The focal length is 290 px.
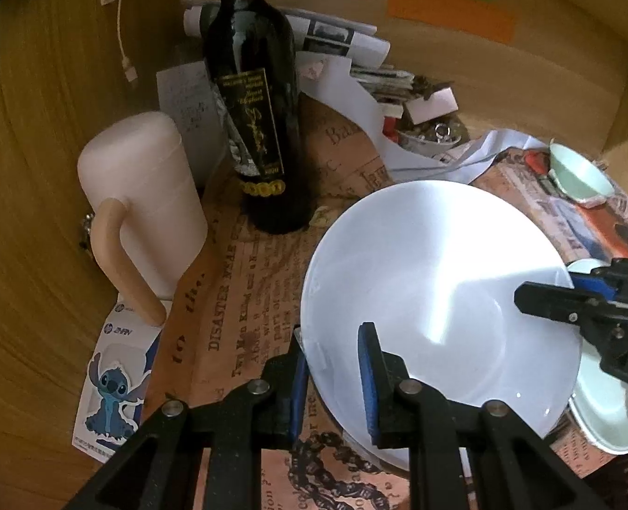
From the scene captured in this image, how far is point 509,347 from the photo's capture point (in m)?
0.130

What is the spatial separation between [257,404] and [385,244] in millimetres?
109

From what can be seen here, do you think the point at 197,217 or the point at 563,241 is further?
the point at 563,241

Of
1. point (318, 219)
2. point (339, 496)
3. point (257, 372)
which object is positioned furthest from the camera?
point (318, 219)

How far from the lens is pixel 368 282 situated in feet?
0.486

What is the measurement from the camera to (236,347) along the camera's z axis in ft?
0.677

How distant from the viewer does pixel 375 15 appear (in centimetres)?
28.8

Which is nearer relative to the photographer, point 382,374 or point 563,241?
point 382,374

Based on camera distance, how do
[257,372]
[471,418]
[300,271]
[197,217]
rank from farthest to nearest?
[300,271] > [197,217] > [257,372] > [471,418]

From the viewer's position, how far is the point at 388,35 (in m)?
0.310

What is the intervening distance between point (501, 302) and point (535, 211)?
0.253 metres

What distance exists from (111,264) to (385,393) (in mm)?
151

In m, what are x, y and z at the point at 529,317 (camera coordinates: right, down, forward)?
(0.126, 0.037, 0.130)

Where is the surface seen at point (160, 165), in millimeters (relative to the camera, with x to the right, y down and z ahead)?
(-99, -57, 157)

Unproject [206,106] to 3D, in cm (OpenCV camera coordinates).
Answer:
(-11.2, -15.1, 24.9)

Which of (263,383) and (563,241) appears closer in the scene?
(263,383)

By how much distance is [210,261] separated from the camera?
0.776 feet

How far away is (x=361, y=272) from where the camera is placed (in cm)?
14.6

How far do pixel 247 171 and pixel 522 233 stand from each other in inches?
8.35

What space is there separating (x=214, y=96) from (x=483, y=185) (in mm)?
338

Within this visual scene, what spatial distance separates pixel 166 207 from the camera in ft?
0.573

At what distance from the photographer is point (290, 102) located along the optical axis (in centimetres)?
20.4

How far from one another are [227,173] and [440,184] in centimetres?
21.9
